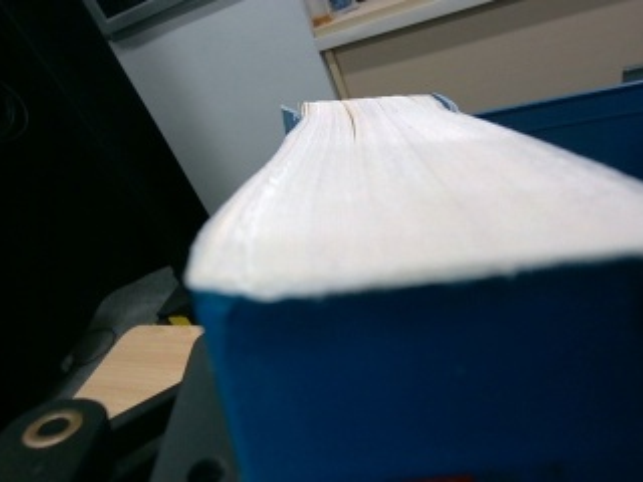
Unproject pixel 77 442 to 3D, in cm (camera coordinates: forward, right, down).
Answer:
(6.3, -3.5, 2.9)

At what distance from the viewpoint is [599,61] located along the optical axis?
1105 millimetres

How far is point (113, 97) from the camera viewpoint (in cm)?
136.3

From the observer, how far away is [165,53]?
1.50 metres

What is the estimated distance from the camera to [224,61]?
1454 millimetres

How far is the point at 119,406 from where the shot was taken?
54.5cm

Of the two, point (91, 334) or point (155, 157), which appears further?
point (91, 334)

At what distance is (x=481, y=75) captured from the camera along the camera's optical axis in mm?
1240

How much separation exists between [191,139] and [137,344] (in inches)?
46.59

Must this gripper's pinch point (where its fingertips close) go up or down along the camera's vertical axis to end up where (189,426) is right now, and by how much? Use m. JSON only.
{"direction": "down", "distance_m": 0.018}

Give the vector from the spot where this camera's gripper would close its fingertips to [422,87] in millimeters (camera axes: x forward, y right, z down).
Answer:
(1211, 298, -481)

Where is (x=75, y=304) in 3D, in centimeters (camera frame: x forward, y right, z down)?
(160.0, -87.9, 22.7)

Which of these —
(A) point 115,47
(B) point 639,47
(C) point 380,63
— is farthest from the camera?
(A) point 115,47

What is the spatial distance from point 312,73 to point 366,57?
7.27 inches

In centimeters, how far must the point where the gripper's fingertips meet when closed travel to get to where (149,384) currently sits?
52.9

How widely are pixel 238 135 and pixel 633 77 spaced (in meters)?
1.24

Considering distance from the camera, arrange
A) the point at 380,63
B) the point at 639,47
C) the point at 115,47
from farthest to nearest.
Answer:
the point at 115,47, the point at 380,63, the point at 639,47

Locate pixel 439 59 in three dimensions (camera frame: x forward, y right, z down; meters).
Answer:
(1.255, 0.345, -0.532)

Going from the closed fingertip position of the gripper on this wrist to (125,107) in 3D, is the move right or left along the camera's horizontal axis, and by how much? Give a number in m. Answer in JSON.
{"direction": "left", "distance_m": 0.624}

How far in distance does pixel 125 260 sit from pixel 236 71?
84.8 centimetres

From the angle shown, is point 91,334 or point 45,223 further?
point 91,334

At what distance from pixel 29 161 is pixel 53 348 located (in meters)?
0.64

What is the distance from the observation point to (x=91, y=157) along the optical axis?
57.05 inches

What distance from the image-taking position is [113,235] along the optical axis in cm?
167.7

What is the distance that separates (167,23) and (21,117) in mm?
532

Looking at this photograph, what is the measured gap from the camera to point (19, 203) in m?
1.39

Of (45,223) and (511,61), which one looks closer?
(511,61)
